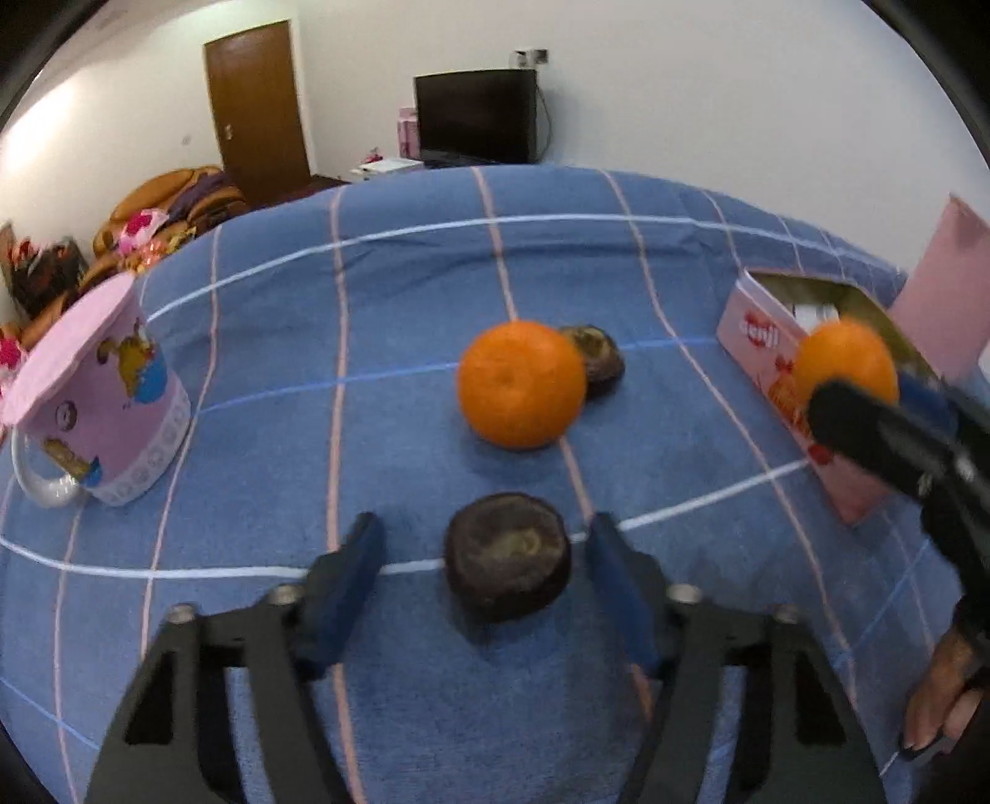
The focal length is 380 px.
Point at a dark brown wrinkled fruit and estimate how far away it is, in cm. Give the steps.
Pixel: (507, 545)
Edge pixels: (446, 576), (567, 536)
Size in pixels = √((567 - 446)² + (576 - 536)²) = 127 px
Actual size ≈ 3.5 cm
Distance from the camera = focal length · actual size / size in pixels = 380 · 3.5 / 127 = 10.5 cm
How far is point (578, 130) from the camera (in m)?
1.092
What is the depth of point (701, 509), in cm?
12.8
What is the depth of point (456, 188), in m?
0.199
